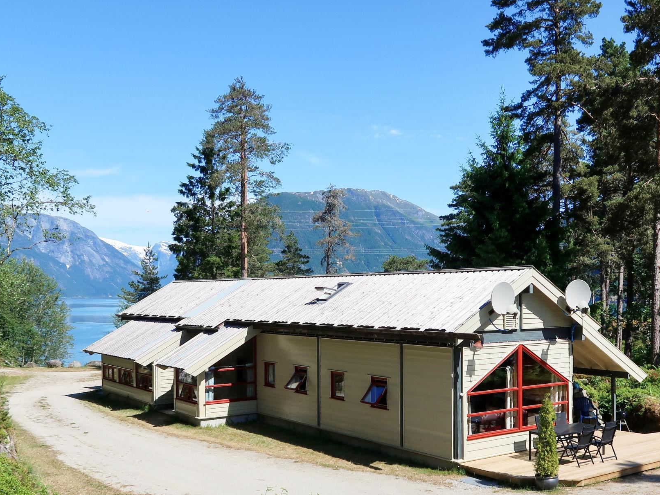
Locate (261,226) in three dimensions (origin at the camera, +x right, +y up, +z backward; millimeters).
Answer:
(-4658, 1402, -39676)

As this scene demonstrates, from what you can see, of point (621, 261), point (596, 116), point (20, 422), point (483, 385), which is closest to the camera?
point (483, 385)

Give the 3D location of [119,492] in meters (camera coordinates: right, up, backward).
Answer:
(-4.39, -5.13, -12.29)

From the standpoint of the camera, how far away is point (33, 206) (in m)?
26.9

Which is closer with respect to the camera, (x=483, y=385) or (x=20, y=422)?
(x=483, y=385)

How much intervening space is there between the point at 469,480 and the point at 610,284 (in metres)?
36.7

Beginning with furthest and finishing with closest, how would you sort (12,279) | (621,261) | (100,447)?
(12,279), (621,261), (100,447)

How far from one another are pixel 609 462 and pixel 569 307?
12.1 feet

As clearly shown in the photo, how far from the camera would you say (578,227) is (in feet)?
95.4

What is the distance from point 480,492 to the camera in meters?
11.4

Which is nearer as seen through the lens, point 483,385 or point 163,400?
point 483,385

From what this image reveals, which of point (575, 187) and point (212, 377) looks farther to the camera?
point (575, 187)

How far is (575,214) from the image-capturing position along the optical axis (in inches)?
1107

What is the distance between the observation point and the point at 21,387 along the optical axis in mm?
31014

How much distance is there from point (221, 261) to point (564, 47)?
27.4 meters

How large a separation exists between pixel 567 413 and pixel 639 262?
68.9 ft

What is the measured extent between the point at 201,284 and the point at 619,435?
2005cm

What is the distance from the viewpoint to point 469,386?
1307cm

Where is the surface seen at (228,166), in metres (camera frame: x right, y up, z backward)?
(-6.40, 5.11, -37.03)

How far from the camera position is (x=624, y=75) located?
23.8 meters

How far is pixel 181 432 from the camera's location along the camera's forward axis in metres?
18.6

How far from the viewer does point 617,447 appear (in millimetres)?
14071

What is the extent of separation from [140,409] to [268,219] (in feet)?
61.2
